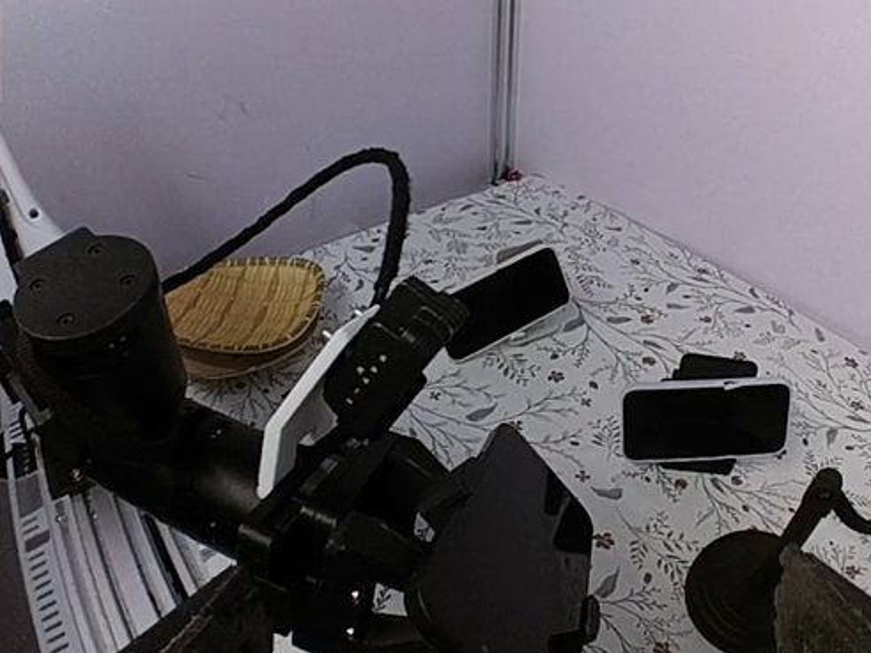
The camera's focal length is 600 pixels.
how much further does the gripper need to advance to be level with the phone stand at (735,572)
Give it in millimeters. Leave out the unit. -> 214
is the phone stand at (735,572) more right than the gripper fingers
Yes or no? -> Yes
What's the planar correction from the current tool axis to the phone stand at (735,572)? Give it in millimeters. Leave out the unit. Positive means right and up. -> (169, -277)
